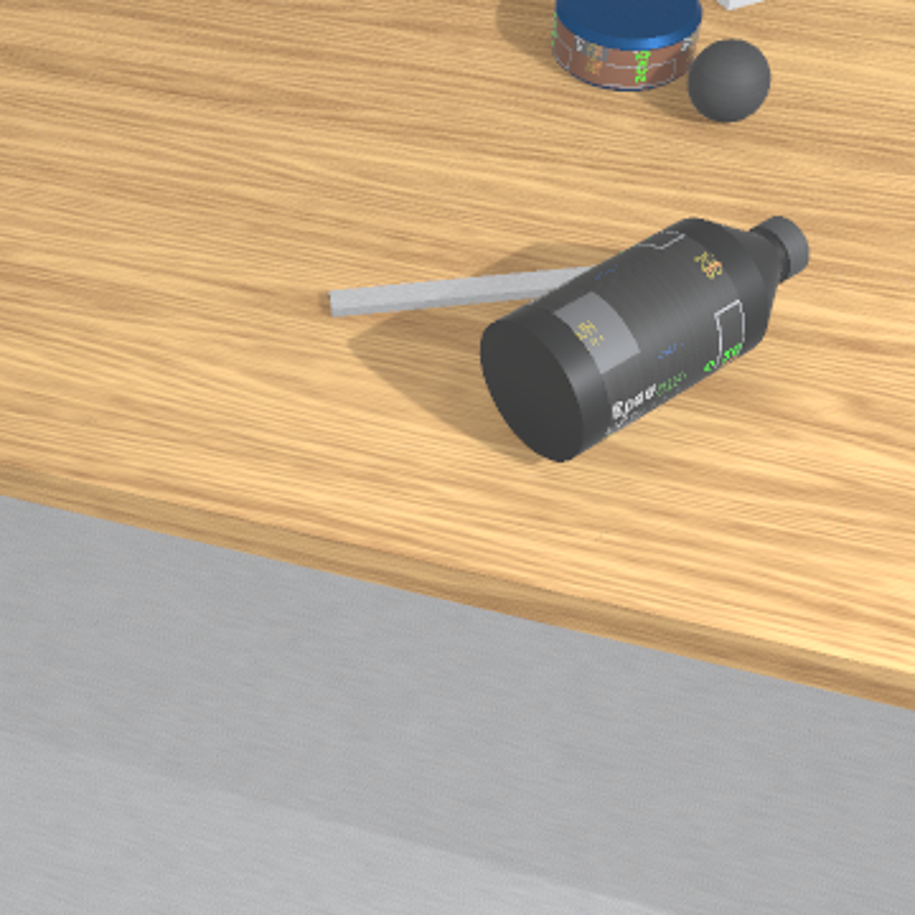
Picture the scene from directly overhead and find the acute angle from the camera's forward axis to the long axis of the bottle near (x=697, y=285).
49 degrees

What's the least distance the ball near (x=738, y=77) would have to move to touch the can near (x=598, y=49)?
14 millimeters

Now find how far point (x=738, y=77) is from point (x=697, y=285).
203 millimeters

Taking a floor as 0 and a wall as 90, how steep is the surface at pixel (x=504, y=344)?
90 degrees

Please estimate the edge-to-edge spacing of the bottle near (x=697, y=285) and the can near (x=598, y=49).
160 millimeters

